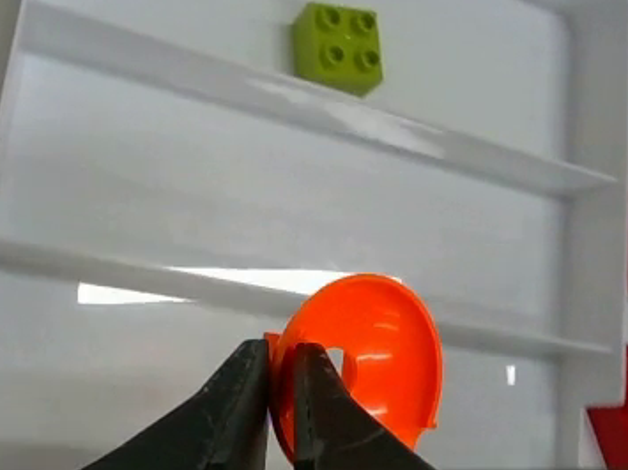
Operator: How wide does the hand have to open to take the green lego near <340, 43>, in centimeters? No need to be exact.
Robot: The width of the green lego near <340, 43> is 4 cm.
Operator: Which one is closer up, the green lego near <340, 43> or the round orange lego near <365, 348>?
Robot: Of the round orange lego near <365, 348> and the green lego near <340, 43>, the one nearer the lens is the round orange lego.
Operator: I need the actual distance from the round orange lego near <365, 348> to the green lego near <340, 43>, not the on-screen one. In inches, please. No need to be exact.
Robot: Measured point to point, the round orange lego near <365, 348> and the green lego near <340, 43> are 6 in apart.
